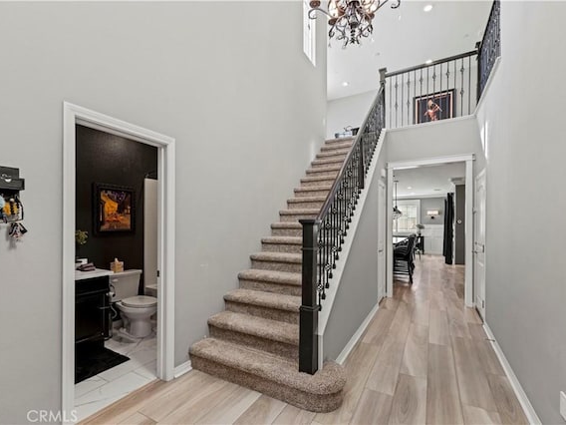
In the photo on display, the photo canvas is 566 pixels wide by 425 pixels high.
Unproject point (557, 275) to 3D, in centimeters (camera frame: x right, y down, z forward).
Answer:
(160, 37, 178)

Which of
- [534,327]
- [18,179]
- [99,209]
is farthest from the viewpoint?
[99,209]

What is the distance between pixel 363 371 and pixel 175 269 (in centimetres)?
193

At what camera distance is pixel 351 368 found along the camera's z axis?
9.13ft

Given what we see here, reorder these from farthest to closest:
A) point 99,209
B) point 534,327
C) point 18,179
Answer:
point 99,209
point 534,327
point 18,179

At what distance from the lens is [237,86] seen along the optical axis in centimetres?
343

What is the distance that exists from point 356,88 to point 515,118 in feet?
23.3

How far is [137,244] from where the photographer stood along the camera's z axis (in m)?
4.05

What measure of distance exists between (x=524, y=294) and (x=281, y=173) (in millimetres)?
3050

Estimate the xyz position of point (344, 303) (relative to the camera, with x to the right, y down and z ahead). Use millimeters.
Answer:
(612, 919, 2997)

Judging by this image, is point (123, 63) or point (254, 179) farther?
point (254, 179)

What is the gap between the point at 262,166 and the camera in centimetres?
392

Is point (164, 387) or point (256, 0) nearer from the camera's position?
point (164, 387)

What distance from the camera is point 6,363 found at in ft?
5.03

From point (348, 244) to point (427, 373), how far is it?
1.34 metres

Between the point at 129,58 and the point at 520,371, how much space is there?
3.87 m

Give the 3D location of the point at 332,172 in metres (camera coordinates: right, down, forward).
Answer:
(0.82, -0.68, 5.00)

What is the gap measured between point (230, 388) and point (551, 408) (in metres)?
2.13

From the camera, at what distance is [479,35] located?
674cm

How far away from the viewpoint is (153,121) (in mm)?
2367

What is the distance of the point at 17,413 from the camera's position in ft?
5.19

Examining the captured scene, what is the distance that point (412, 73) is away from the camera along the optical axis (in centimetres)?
854

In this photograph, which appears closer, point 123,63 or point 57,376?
point 57,376
